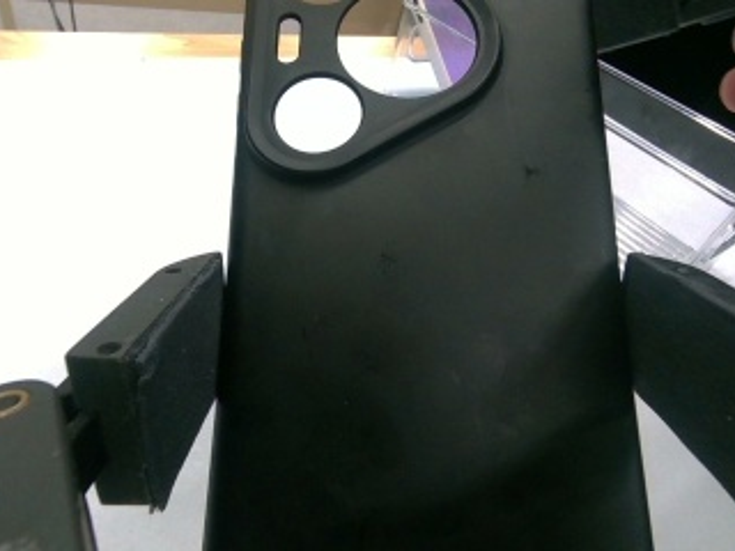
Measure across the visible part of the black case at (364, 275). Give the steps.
Physical span ≈ 6.8 cm
Edge pixels: (228, 275), (616, 275)
Span in pixels = 616 − 228 = 388 px
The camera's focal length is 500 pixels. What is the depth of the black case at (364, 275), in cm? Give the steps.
Depth = focal length × physical span ÷ span in pixels = 500 × 6.8 ÷ 388 = 8.8 cm
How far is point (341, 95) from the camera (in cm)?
38.2
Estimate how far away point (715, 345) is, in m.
0.068
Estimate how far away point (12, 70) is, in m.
0.304
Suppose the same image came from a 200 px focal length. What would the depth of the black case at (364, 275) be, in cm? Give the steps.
Depth = focal length × physical span ÷ span in pixels = 200 × 6.8 ÷ 388 = 3.5 cm
